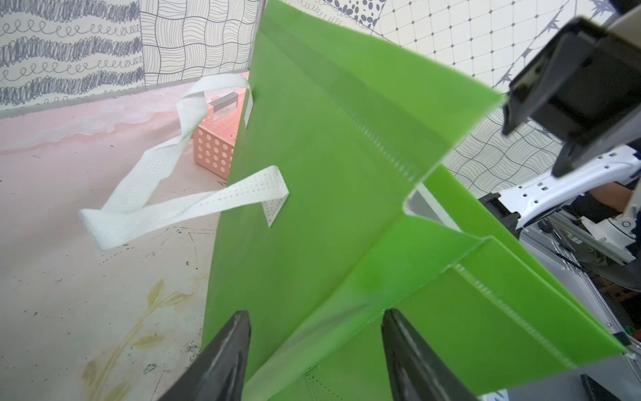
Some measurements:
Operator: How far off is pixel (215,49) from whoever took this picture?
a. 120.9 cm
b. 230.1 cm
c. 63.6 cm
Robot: c.
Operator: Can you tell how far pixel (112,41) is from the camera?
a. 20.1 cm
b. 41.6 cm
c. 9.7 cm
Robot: b.
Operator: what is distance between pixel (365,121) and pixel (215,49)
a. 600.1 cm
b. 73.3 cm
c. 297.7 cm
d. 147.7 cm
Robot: b.
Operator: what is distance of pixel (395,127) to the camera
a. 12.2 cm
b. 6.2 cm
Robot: b.
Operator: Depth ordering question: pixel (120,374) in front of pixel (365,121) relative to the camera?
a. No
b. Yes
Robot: a.
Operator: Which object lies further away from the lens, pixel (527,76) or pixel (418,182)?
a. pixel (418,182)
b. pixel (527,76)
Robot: b.
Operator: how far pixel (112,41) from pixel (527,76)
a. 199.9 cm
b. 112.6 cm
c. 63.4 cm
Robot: c.
